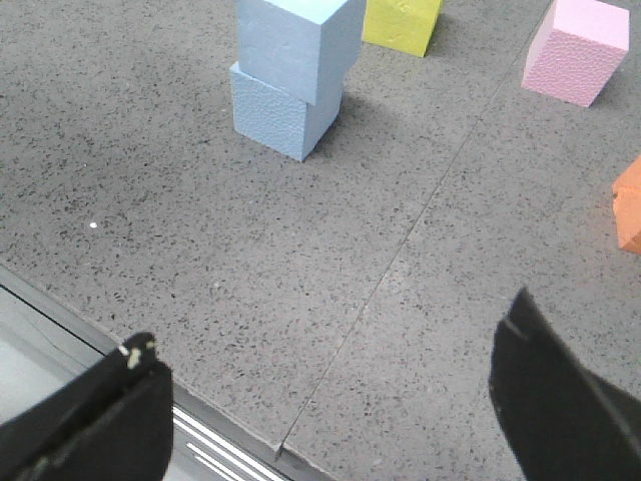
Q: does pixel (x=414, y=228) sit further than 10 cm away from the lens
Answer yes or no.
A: yes
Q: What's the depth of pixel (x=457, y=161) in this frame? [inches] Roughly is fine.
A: Looks like 15 in.
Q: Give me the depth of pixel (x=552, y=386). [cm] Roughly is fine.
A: Estimated at 9 cm.
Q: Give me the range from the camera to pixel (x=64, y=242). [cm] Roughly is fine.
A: The camera is 31 cm from pixel (x=64, y=242).
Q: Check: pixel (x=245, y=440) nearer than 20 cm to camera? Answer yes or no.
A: no
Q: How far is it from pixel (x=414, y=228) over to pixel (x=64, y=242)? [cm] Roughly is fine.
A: 23 cm
